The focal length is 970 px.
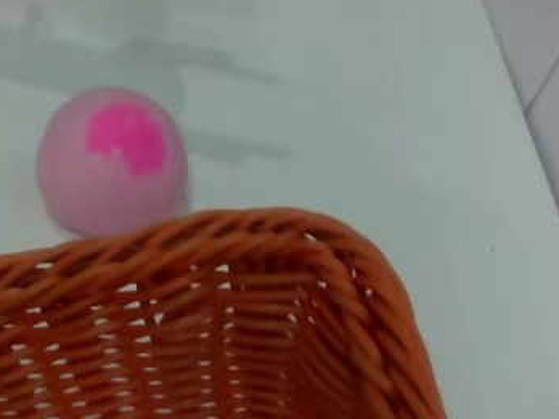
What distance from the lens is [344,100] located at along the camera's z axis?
1.842 feet

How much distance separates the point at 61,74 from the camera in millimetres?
499

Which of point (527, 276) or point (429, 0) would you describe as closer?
point (527, 276)

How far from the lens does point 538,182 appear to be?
55.2 centimetres

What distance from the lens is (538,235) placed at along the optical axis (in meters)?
0.518

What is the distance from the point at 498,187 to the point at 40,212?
0.253 m

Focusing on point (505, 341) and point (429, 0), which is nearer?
point (505, 341)

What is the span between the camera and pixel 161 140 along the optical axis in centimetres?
39.4

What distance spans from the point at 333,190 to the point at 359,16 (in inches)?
7.08

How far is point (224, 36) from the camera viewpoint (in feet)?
1.875

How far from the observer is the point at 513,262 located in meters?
0.497

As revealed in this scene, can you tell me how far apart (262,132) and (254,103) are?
0.025 meters

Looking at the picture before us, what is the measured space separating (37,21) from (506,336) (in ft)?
0.961

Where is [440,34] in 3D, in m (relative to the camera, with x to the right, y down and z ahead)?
(0.104, -0.113, 0.652)

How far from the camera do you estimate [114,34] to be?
540 millimetres

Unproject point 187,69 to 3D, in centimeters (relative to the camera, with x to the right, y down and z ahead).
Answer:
(-5.1, -7.6, 53.6)

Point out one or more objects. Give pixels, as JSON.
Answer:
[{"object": "peach", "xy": [111, 158]}]
